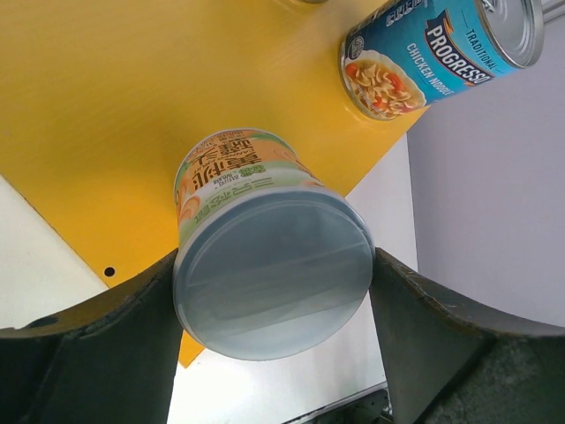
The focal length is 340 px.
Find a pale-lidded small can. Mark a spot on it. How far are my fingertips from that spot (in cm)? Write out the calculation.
Where the fingertips would meet: at (280, 255), depth ≈ 14.9 cm
Pale-lidded small can: at (274, 268), depth ≈ 11.3 cm
Forward = object depth − fingertip depth = 11.3 − 14.9 = -3.6 cm
Right of the fingertips ≈ -0.1 cm
Down from the fingertips ≈ 0.0 cm
Straight-line distance = √(forward² + right² + down²) = √((-3.6)² + (-0.1)² + 0.0²) = 3.6 cm
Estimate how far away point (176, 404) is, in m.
0.519
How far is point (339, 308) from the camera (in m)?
0.130
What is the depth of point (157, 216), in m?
0.192
